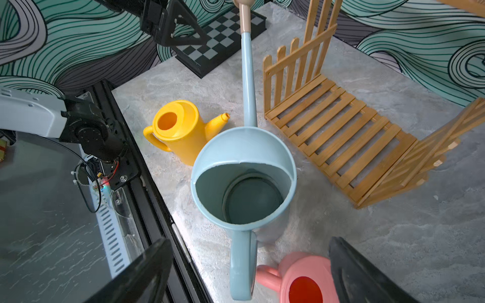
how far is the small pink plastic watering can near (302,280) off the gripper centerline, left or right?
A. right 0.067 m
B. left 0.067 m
A. right 0.067 m
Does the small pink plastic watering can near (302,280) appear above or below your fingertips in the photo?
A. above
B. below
B. below
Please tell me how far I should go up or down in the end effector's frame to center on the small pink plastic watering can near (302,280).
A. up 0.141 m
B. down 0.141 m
B. down 0.141 m
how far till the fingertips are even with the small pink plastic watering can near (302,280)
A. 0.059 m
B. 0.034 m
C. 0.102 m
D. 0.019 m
A. 0.059 m
